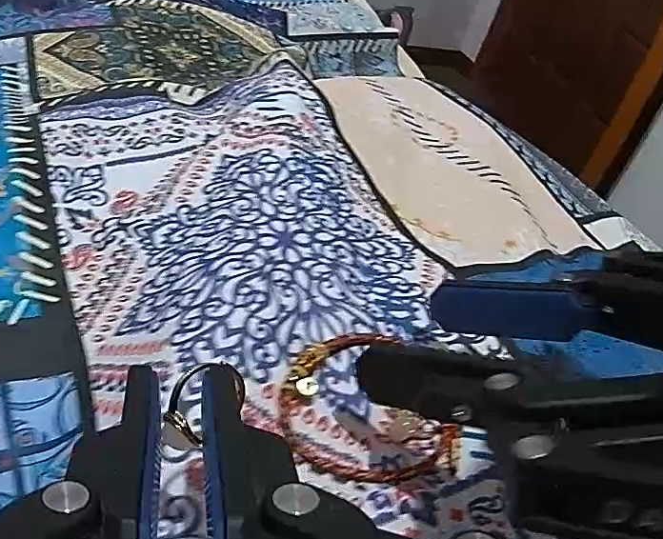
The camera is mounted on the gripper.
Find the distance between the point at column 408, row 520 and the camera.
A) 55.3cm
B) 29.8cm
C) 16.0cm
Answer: C
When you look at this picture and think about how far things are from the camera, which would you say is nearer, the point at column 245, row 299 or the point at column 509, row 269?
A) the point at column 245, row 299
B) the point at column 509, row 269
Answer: A
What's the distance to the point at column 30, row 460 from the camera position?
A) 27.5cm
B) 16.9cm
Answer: B
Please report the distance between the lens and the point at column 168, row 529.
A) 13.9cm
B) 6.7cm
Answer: A
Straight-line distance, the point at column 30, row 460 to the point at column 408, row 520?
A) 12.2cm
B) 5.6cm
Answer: A
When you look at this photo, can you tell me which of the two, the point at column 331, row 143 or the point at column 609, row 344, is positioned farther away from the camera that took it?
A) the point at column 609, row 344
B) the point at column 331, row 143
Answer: B
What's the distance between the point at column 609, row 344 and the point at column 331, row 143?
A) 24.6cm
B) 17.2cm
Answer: B
